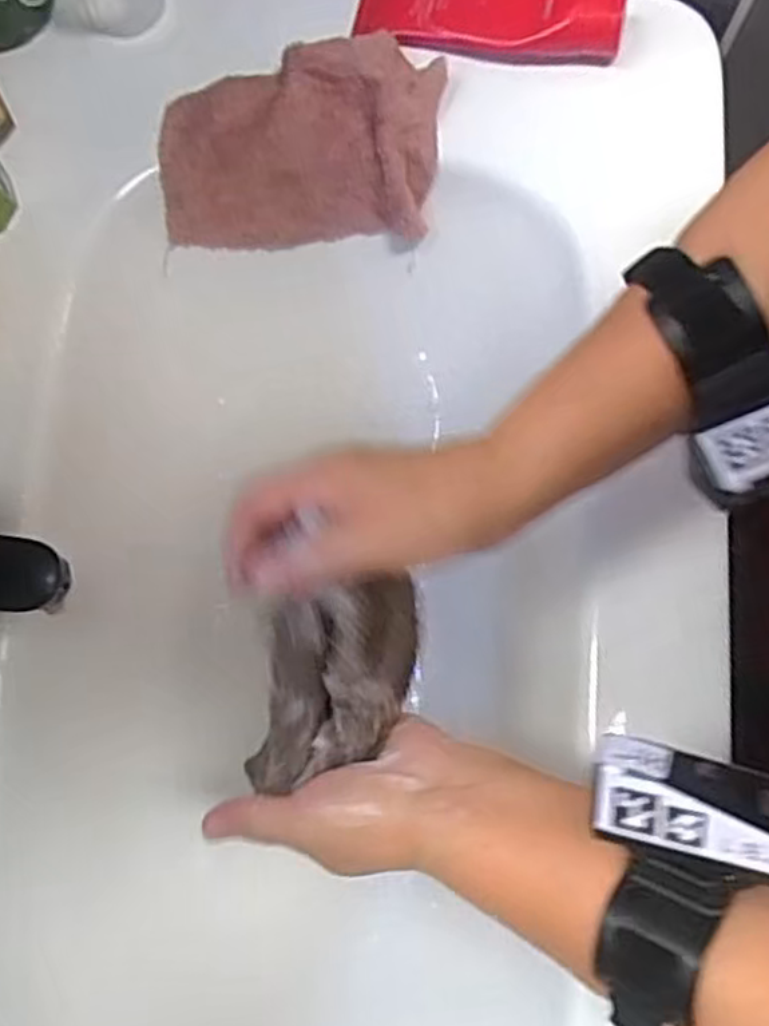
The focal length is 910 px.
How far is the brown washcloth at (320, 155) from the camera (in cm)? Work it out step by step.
Opposite edges: (158, 142), (438, 142)
Real size ≈ 17.8 cm
Apparent size = 438 - 158 = 280 px
Distance from the camera = focal length * real size / apparent size = 910 * 17.8 / 280 = 57.9 cm
